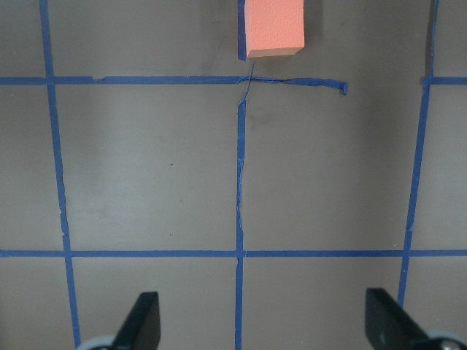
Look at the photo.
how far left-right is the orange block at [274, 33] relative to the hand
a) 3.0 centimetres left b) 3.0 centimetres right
b) 3.0 centimetres right
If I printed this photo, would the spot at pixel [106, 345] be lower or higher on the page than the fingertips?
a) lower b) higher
a) lower
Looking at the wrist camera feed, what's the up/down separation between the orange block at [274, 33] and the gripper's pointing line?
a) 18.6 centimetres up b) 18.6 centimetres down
a) 18.6 centimetres up
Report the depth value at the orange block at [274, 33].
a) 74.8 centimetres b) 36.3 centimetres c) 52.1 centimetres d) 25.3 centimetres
b) 36.3 centimetres
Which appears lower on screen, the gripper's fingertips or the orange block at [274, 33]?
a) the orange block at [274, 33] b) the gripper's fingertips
b) the gripper's fingertips
